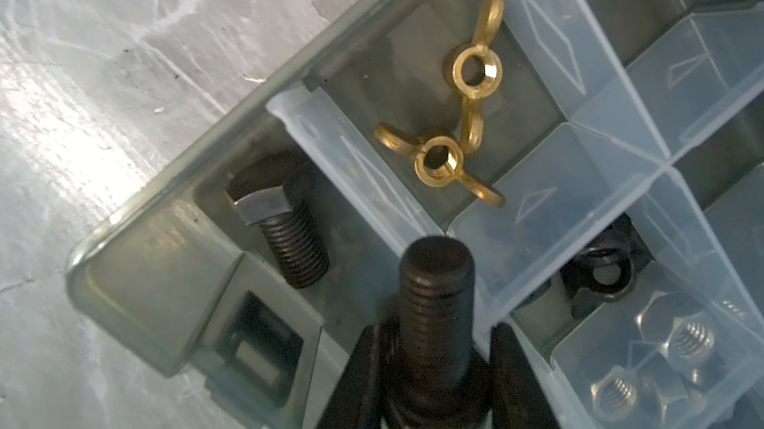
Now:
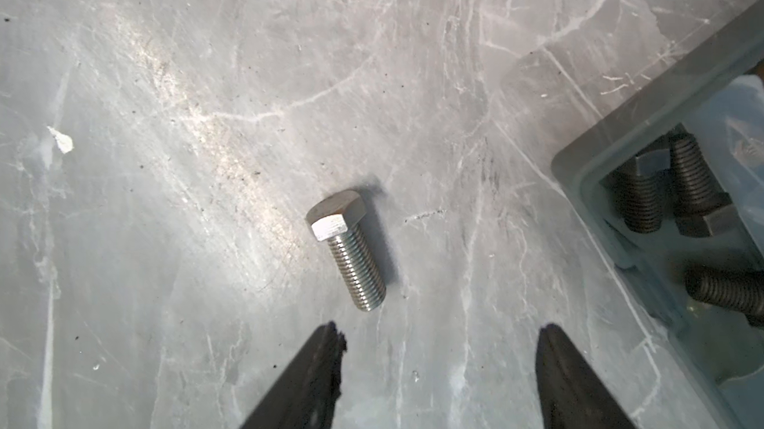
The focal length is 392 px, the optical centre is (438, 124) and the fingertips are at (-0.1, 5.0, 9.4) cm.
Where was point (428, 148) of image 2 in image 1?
out of view
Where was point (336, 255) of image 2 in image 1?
out of view
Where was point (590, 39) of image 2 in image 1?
[215, 27]
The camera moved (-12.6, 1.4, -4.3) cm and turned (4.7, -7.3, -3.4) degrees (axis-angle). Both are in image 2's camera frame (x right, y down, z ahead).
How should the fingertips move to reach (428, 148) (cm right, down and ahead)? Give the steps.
Same point in image 1: out of view, so can't triangulate
Depth ≈ 18.6 cm
Right of the camera = (x - centre x) · depth / focal length = (428 - 438) · 18.6 / 392 = -0.5 cm
Down from the camera = (y - centre y) · depth / focal length = (148 - 124) · 18.6 / 392 = 1.1 cm
Offset = (right, down, depth) - fingertips = (-0.5, 1.1, 18.6) - (-0.1, 5.0, 9.4) = (-0.4, -3.9, 9.2) cm
Between the fingers? no
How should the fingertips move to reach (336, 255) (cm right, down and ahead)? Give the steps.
Same point in image 1: out of view, so can't triangulate
Depth ≈ 17.1 cm
Right of the camera ≈ -4.5 cm
Down from the camera ≈ 5.4 cm
Offset = (right, down, depth) - fingertips = (-4.5, 5.4, 17.1) - (-0.1, 5.0, 9.4) = (-4.4, 0.4, 7.7) cm
Between the fingers? no
